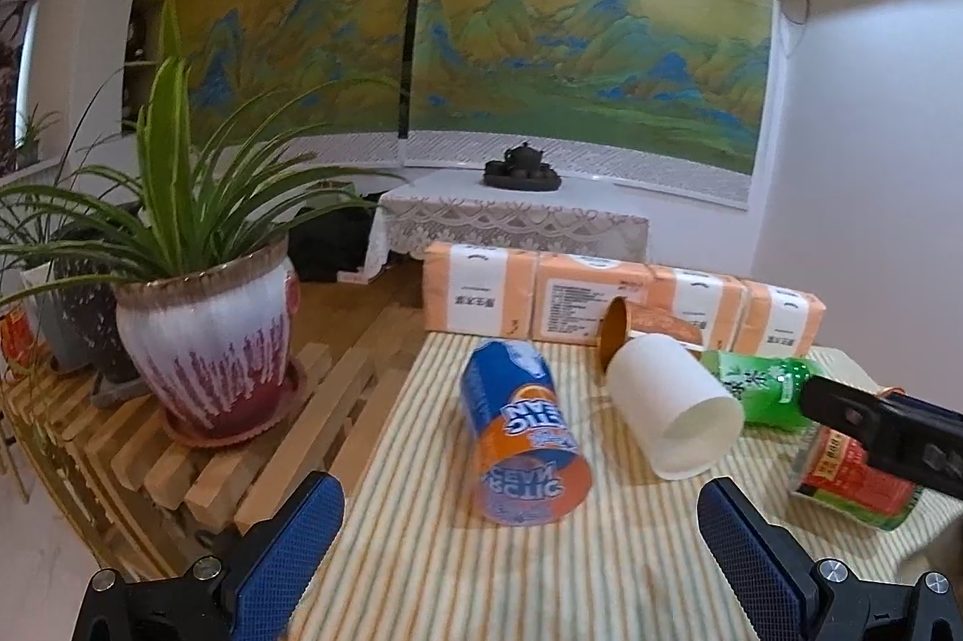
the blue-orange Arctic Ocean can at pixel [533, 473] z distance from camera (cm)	22.3
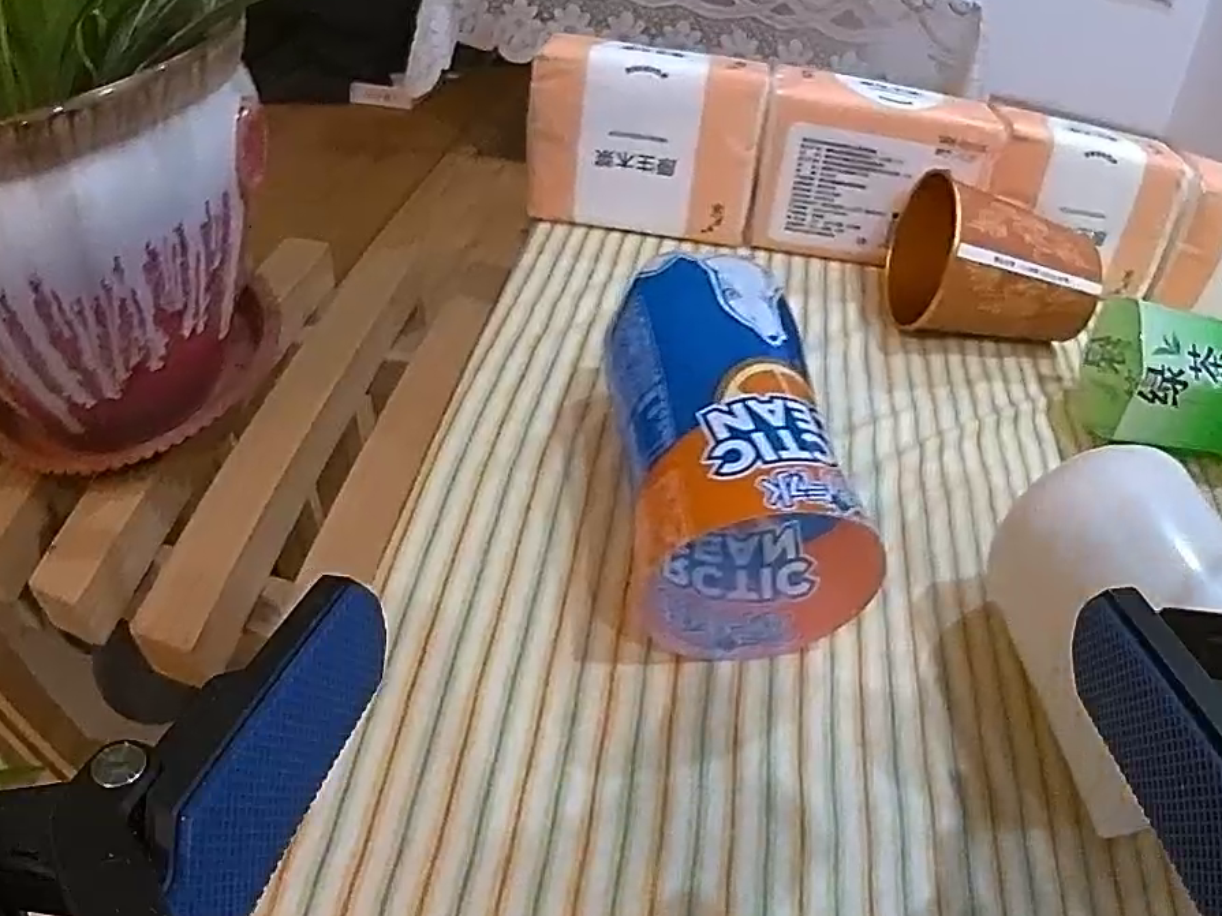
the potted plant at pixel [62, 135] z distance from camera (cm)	18.1
